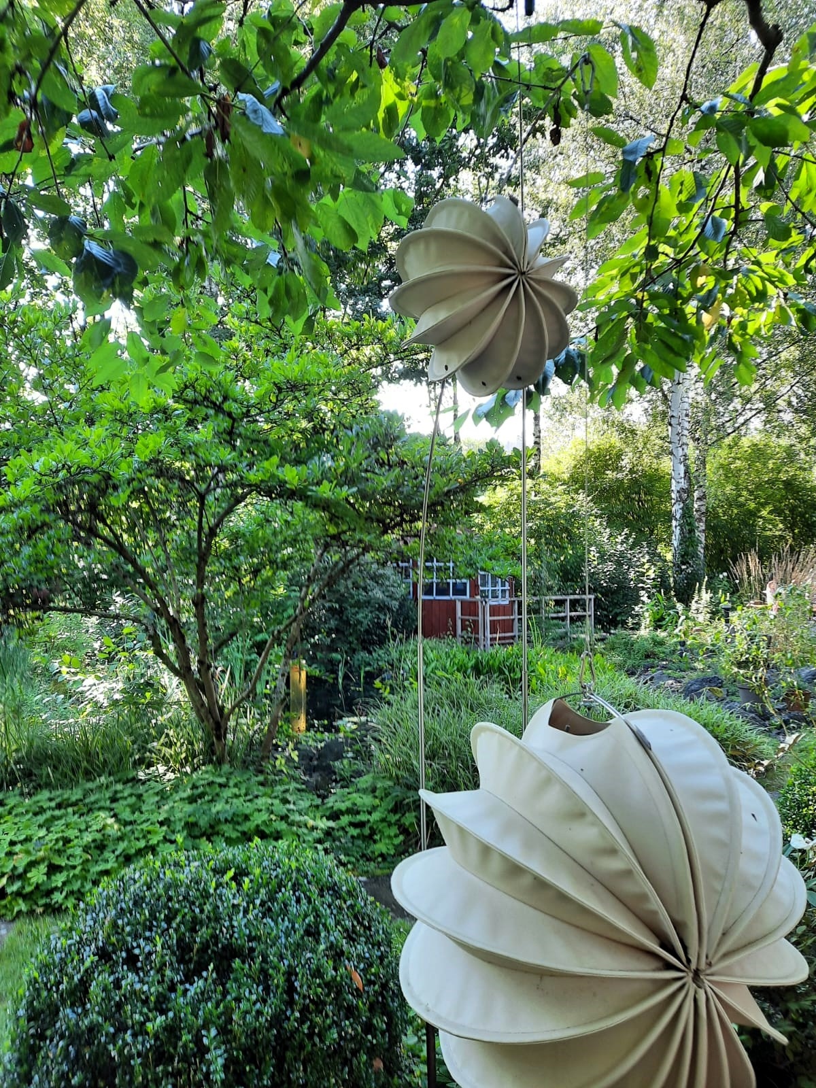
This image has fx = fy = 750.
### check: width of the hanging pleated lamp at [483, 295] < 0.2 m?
No

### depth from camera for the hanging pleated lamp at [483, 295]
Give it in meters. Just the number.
1.22

